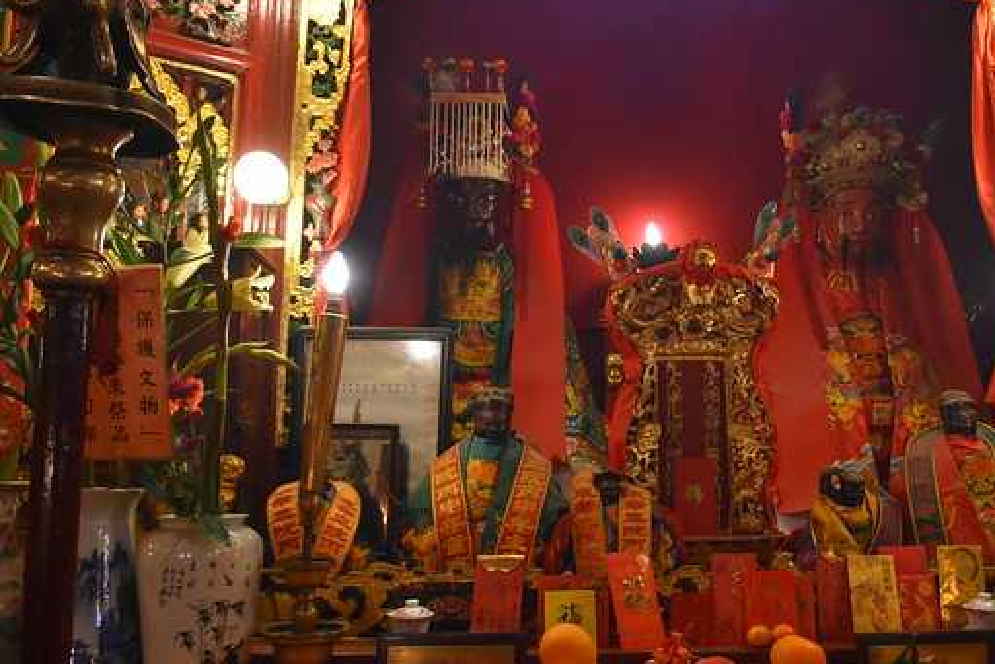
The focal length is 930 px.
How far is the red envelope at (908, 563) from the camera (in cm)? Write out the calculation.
Opposite edges: (878, 554), (927, 550)
True span: about 8.3 cm
Span in pixels = sqrt((927 - 878)^2 + (554 - 550)^2) = 49 px
Distance = focal length * true span / span in pixels = 930 * 8.3 / 49 = 157.5 cm
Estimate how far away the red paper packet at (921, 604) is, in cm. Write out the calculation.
Opposite edges: (916, 573), (921, 632)
True span: about 9.6 cm
Span in pixels = sqrt((921 - 916)^2 + (632 - 573)^2) = 59 px
Distance = focal length * true span / span in pixels = 930 * 9.6 / 59 = 151.3 cm
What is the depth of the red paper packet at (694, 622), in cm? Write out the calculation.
Opposite edges: (698, 592), (698, 646)
True span: about 8.9 cm
Span in pixels = 646 - 592 = 54 px
Distance = focal length * true span / span in pixels = 930 * 8.9 / 54 = 153.3 cm
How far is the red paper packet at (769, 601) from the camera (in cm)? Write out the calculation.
Opposite edges: (771, 568), (771, 626)
True span: about 9.3 cm
Span in pixels = 626 - 568 = 58 px
Distance = focal length * true span / span in pixels = 930 * 9.3 / 58 = 149.1 cm
